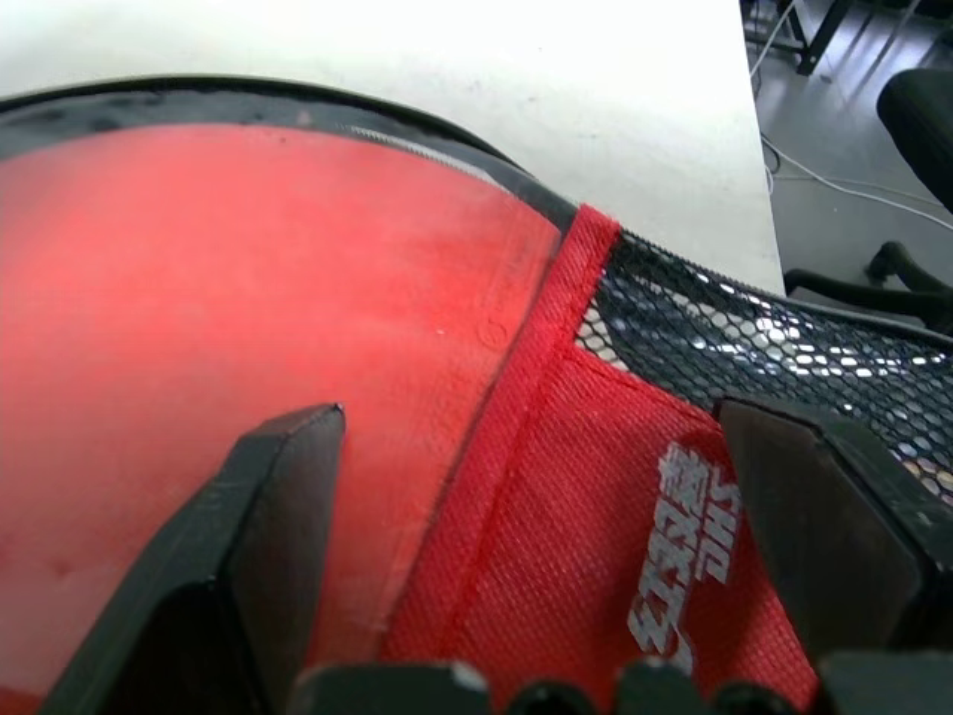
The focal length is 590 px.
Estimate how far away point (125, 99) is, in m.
0.151
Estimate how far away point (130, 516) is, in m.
0.095
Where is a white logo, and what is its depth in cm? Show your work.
Location: (693, 505)
Edge pixels: (647, 551), (728, 568)
Size in the image = √((728 - 647)² + (568 - 551)²) = 83 px
True size ≈ 1.4 cm
Distance = focal length × true size / size in the image = 590 × 1.4 / 83 = 10.0 cm
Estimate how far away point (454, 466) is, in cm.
10.4
